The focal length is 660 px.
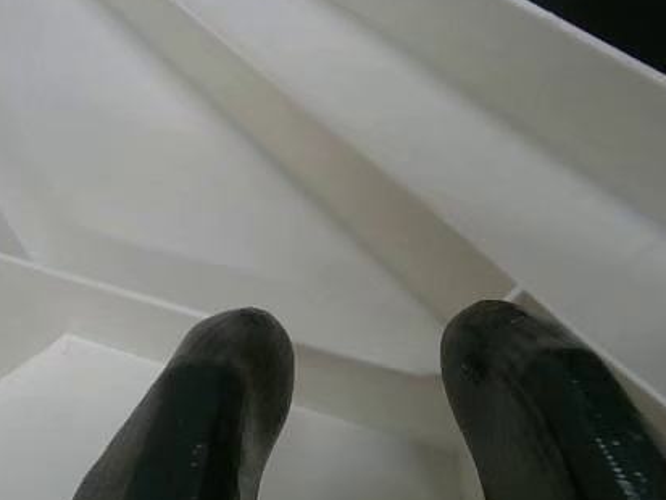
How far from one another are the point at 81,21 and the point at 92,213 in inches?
2.65

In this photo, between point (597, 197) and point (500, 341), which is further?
point (597, 197)

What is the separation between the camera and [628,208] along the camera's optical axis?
14.5cm

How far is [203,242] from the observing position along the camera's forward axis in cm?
15.4

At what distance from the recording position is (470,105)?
0.523 ft

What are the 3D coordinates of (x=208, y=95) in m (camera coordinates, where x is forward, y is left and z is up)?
(0.174, 0.033, 0.041)

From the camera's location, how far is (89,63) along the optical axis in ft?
0.60

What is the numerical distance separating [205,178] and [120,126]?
30mm

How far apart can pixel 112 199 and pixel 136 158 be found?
13mm

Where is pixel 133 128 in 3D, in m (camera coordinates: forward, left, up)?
(0.172, 0.053, 0.032)

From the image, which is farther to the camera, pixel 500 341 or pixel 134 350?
pixel 134 350

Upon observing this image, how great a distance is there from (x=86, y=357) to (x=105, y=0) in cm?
10.8

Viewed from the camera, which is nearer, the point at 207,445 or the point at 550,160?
the point at 207,445

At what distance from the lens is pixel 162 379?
2.91 inches

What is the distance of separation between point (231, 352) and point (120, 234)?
86mm

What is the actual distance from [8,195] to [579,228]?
0.14 m

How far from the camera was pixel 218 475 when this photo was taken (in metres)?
0.06

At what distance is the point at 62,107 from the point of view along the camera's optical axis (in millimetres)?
177

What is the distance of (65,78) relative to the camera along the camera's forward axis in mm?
181

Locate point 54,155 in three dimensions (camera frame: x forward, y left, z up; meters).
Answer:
(0.168, 0.072, 0.024)

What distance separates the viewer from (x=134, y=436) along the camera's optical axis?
65mm
